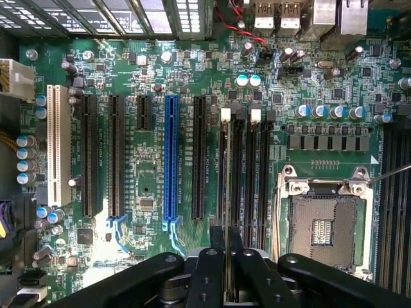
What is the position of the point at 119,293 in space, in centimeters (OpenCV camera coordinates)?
(-2.7, 4.3, 7.8)

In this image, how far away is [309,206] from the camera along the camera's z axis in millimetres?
190

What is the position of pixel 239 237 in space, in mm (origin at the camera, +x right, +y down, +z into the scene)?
(18, 42, 132)

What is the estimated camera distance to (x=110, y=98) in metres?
0.180

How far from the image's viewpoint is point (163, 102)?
189 millimetres

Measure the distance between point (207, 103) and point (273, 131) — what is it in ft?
0.177

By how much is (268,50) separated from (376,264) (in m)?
0.182

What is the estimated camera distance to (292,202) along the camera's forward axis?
19.0 cm

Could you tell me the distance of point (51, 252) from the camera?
195mm

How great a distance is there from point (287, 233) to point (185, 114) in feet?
0.387

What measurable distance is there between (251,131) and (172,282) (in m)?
0.121

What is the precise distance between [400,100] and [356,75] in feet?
0.128

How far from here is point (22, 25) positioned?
0.554 feet

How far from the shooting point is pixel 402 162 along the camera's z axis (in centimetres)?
18.7

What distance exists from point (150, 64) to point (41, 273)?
0.180 meters

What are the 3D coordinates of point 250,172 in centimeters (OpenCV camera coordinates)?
(3.4, 1.1, 18.8)

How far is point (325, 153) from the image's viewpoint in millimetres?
190

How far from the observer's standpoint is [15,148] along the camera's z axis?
18.8 cm
